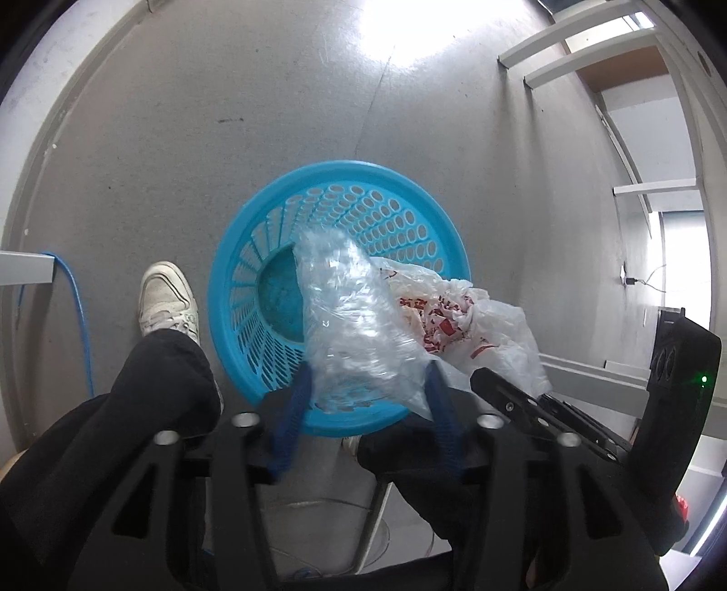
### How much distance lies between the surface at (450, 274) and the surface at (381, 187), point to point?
5.0 inches

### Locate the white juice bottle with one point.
I can't answer that: there isn't a white juice bottle in the photo.

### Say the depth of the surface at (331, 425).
10.1 inches

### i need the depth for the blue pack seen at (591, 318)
There isn't a blue pack in this view.

